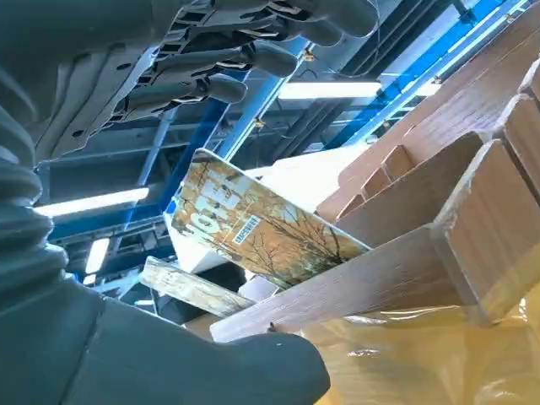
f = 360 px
1. How far back from the lens is the point at [347, 307] (meters)? Digits only.
0.091
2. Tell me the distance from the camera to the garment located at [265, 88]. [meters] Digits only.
Not in the image
3. Estimate how far the point at [299, 283] lies from the point at [190, 283] in the physical scene. [meters] Digits only.
0.063
4. What distance is the card located at [260, 226] from the camera at (meters)? Digits only.
0.099
